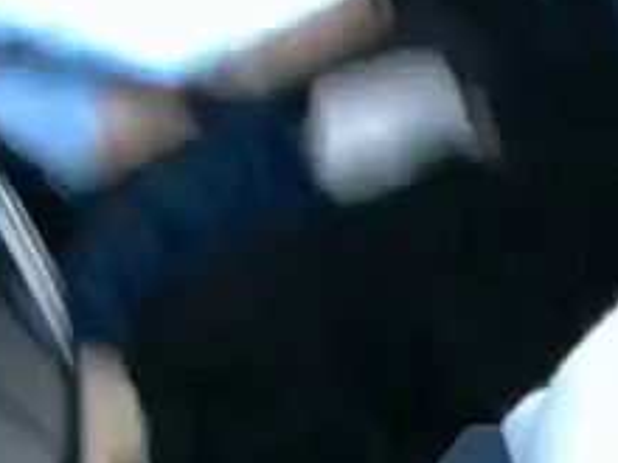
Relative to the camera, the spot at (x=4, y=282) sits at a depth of 88.5 cm.
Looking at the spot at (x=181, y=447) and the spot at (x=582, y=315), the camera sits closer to the spot at (x=582, y=315).
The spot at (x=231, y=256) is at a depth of 61.0 cm.
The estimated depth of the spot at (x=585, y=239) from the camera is 47.0 cm.
